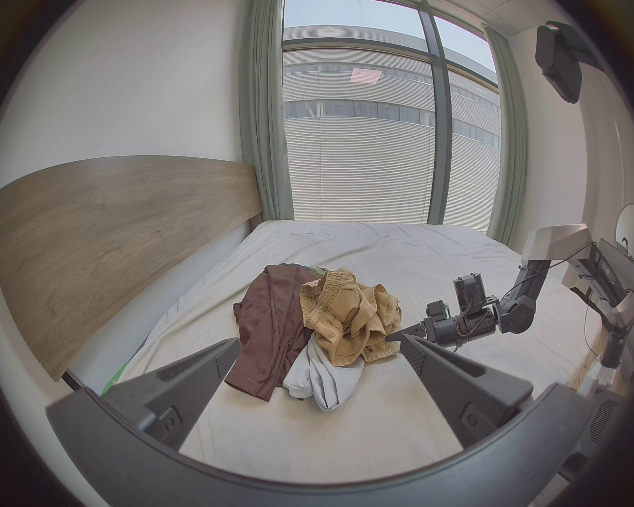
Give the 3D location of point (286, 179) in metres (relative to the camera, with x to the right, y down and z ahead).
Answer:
(-0.238, -0.586, 1.265)

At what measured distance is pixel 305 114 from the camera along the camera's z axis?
3.790 ft

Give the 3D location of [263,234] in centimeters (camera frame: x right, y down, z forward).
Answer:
(-34.6, -12.3, 107.0)

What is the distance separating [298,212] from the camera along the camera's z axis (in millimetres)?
1451

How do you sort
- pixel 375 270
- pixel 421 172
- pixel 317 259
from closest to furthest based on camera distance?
pixel 375 270, pixel 317 259, pixel 421 172

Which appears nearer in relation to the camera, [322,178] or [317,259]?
[317,259]

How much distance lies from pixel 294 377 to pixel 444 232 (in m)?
1.405

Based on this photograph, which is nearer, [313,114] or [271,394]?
[271,394]

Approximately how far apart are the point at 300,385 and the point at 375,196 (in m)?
1.459

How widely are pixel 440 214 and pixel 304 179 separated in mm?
1288

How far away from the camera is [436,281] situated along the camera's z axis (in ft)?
1.888

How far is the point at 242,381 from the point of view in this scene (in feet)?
0.793

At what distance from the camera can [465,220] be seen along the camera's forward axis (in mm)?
1382

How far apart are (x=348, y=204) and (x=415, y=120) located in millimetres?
998

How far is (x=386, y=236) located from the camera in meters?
1.024

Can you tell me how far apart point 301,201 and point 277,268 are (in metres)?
1.014

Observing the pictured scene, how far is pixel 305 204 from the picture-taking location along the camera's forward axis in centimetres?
142.9

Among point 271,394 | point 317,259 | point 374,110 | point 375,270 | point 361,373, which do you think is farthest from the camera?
point 374,110

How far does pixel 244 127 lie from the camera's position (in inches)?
42.31

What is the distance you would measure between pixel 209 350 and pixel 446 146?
183.6 centimetres

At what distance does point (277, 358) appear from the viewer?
1.006 feet

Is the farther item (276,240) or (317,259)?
(276,240)

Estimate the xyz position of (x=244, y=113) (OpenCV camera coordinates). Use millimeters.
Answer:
(-558, -1079, 1024)
